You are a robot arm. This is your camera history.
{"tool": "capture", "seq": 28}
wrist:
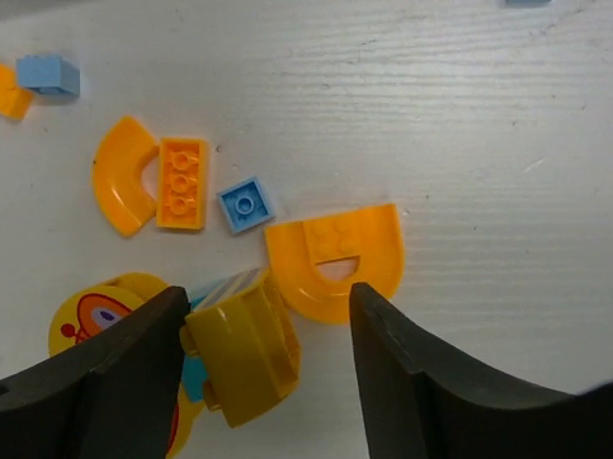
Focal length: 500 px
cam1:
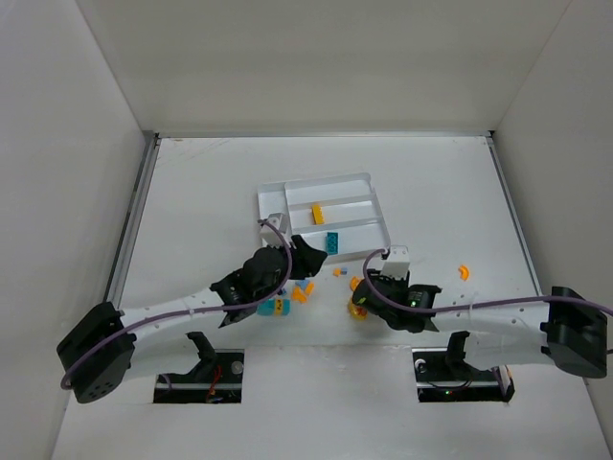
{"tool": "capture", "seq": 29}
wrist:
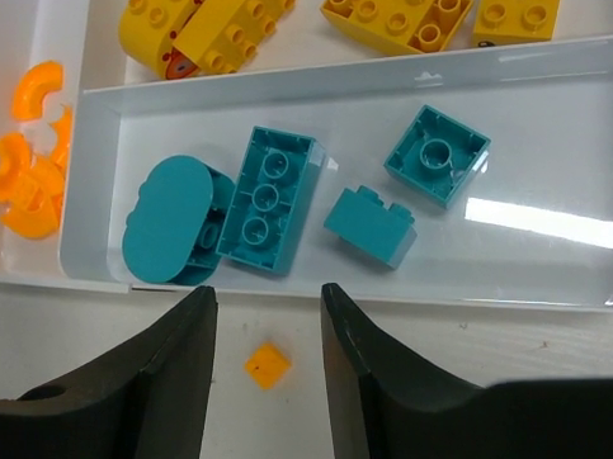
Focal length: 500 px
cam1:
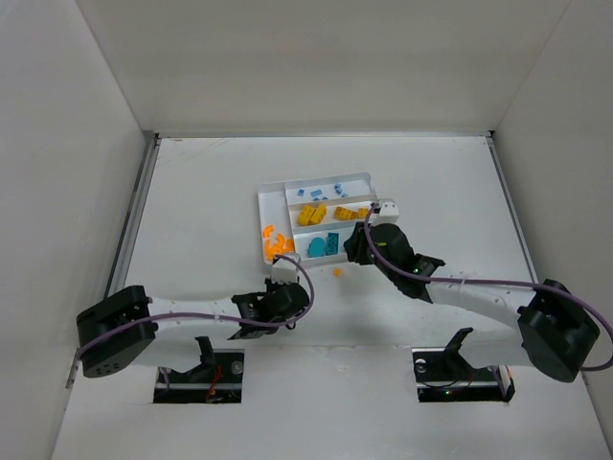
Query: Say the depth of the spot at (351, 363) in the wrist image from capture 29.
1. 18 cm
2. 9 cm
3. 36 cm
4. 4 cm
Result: 2. 9 cm
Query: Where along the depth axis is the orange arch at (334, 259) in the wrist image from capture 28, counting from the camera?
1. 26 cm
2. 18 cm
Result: 2. 18 cm
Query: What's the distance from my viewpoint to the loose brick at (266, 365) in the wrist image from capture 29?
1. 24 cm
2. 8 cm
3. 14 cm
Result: 1. 24 cm
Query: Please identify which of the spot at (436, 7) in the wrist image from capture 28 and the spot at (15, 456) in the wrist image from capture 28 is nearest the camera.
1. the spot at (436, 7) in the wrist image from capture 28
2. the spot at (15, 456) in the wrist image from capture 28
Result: 2. the spot at (15, 456) in the wrist image from capture 28
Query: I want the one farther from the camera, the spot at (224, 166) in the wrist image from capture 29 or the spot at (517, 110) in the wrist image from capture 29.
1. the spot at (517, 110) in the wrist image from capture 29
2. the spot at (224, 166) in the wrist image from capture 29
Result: 2. the spot at (224, 166) in the wrist image from capture 29
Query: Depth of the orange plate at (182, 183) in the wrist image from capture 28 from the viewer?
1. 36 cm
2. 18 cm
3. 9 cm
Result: 2. 18 cm
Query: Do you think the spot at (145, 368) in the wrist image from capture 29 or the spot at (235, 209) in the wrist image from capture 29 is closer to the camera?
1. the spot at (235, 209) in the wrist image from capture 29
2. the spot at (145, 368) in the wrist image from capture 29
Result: 2. the spot at (145, 368) in the wrist image from capture 29
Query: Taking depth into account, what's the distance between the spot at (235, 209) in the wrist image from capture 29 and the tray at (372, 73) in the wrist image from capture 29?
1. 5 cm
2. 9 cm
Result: 2. 9 cm
